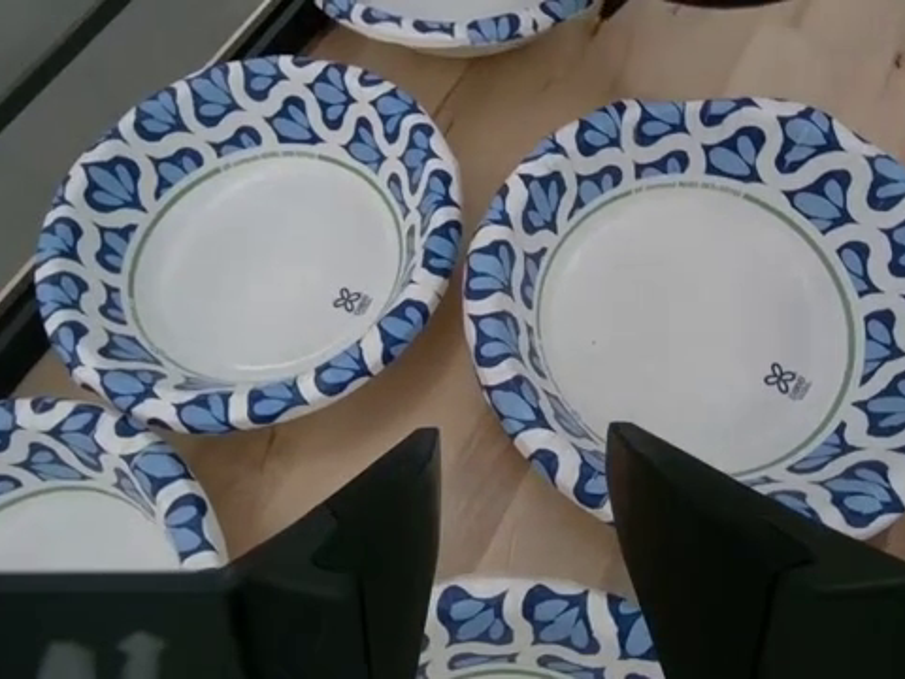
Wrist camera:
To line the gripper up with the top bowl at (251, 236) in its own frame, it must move 0.004 m up.
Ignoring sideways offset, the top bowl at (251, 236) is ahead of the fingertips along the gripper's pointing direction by 0.205 m.
